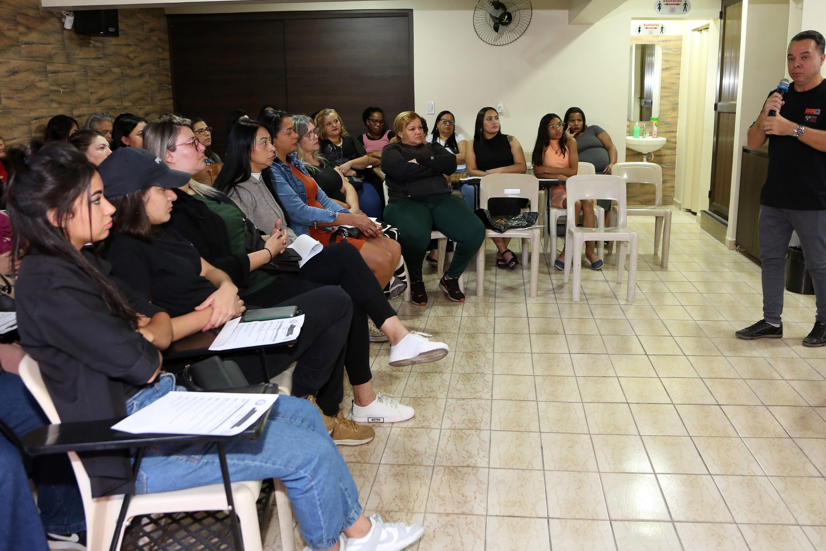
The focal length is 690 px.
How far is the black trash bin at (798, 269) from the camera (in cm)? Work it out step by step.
Opposite edges: (799, 246), (799, 293)
Actual span ≈ 29.6 cm
Span in pixels = 293 − 246 = 47 px
Distance = focal length × actual span / span in pixels = 690 × 29.6 / 47 = 434.6 cm
